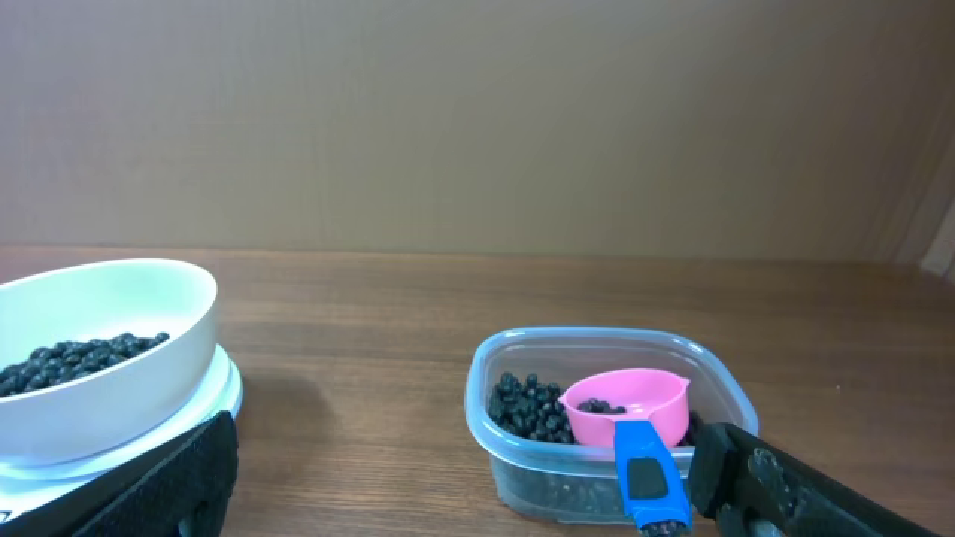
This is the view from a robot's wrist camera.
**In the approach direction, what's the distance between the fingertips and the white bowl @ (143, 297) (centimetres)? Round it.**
Approximately 26 centimetres.

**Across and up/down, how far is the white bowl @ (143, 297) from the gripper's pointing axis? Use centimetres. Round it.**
It's 26 centimetres left and 11 centimetres down.

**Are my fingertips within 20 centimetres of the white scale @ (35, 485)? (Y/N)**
N

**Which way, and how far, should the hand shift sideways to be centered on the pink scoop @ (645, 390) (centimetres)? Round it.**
Just about 11 centimetres right.

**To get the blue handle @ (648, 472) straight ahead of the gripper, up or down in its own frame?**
You'd move down.

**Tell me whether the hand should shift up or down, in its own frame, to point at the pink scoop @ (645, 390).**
It's down in the gripper's frame.

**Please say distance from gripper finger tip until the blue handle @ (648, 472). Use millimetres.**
roughly 143 millimetres

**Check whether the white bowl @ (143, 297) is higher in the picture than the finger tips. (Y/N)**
Y.

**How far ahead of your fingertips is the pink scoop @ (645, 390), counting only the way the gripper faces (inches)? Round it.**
Still 7 inches.

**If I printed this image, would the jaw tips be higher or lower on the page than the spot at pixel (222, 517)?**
The jaw tips are higher in the image.

